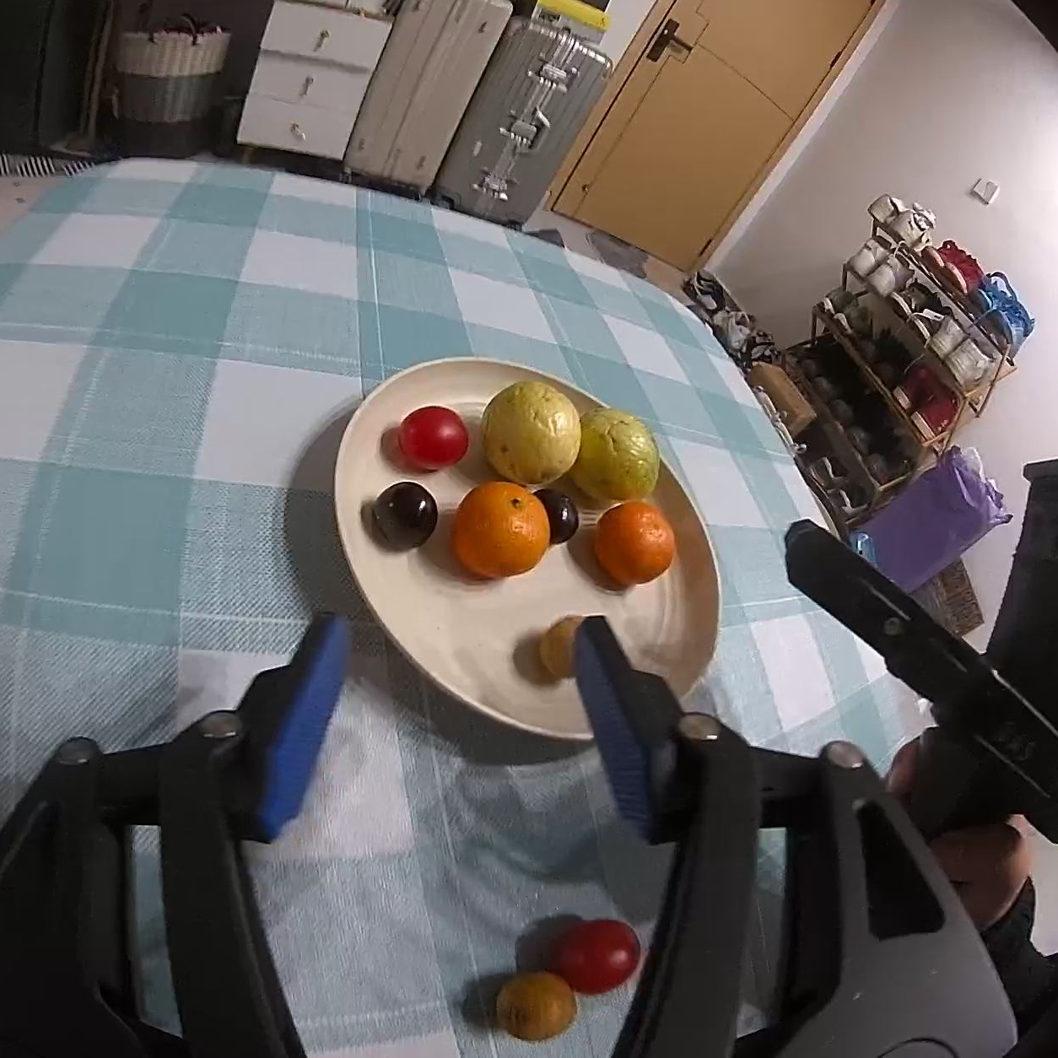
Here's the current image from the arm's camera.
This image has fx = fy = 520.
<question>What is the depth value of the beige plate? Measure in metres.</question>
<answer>0.25</answer>
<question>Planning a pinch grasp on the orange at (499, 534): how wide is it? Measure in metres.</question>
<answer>0.05</answer>
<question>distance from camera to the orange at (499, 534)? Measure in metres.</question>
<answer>0.25</answer>
